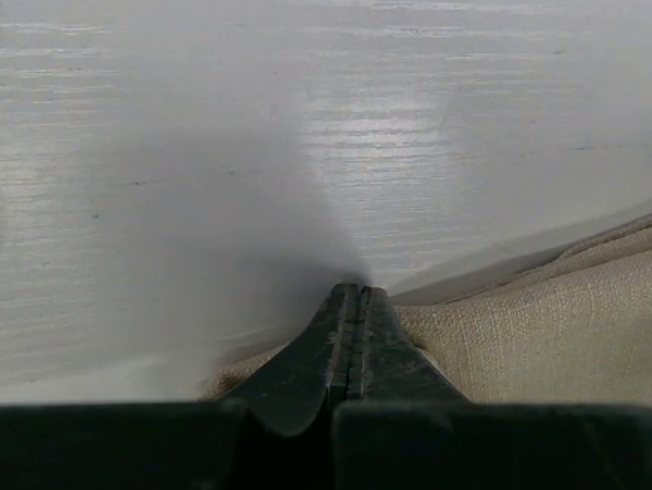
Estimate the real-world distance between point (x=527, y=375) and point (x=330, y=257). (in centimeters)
Roughly 7.4 centimeters in a straight line.
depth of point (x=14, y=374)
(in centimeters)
I'd estimate 14.2 centimeters.
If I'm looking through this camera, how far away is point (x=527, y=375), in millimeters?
That's 170 millimeters.
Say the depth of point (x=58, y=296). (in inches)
Close to 5.3 inches.
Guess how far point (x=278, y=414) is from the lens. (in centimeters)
Around 7.2 centimeters.
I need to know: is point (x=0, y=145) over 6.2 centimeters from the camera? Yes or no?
yes
